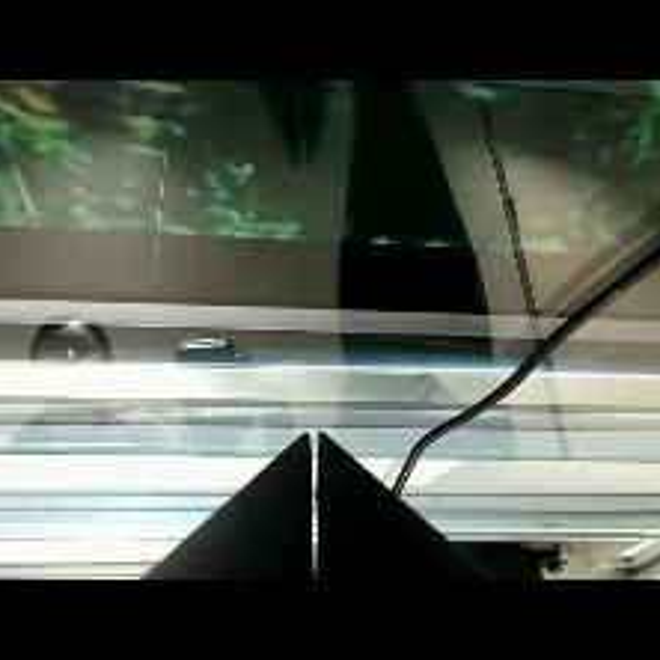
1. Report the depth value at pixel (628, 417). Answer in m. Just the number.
0.481
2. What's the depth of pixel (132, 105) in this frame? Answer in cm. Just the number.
26.0
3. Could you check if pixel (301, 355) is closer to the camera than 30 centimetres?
nope
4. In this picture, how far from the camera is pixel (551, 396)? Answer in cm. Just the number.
46.8
